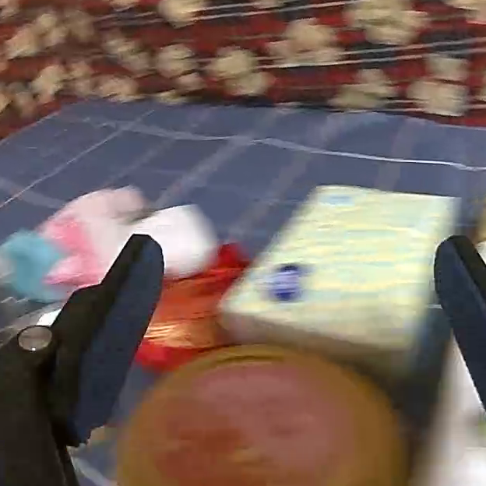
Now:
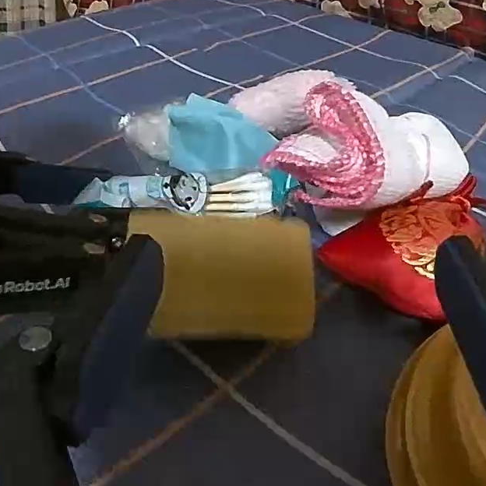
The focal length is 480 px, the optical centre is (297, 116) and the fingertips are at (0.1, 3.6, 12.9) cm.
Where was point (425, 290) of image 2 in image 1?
[159, 356]
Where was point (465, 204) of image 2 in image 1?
[219, 273]
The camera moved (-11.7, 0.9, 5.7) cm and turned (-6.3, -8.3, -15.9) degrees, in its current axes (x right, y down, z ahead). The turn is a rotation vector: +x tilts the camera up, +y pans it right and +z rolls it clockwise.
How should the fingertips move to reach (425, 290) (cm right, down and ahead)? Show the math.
In image 1: (159, 356)
Lens distortion: too large to triangulate
Depth ≈ 18.2 cm
Right of the camera ≈ 5.2 cm
Down from the camera ≈ 7.1 cm
Offset = (right, down, depth) − fingertips = (5.2, 7.1, 18.2) − (0.1, 3.6, 12.9) = (5.1, 3.5, 5.3) cm
Would the fingertips close on that exact spot? no
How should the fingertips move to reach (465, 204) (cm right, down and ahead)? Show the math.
In image 1: (219, 273)
Lens distortion: too large to triangulate
Depth ≈ 24.6 cm
Right of the camera ≈ 9.1 cm
Down from the camera ≈ 4.8 cm
Offset = (right, down, depth) − fingertips = (9.1, 4.8, 24.6) − (0.1, 3.6, 12.9) = (9.0, 1.2, 11.7) cm
Would the fingertips close on that exact spot? no
